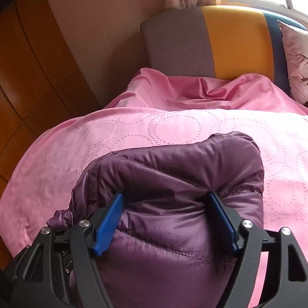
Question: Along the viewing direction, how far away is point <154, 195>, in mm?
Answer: 116 mm, roughly.

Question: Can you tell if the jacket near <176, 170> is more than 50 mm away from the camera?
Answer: Yes

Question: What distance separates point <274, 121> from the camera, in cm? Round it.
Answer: The depth is 22 cm.

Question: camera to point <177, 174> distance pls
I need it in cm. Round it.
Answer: Somewhere near 12 cm.

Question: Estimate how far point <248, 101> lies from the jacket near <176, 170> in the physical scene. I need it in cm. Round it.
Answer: Around 63 cm.

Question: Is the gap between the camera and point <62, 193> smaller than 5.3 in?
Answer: No

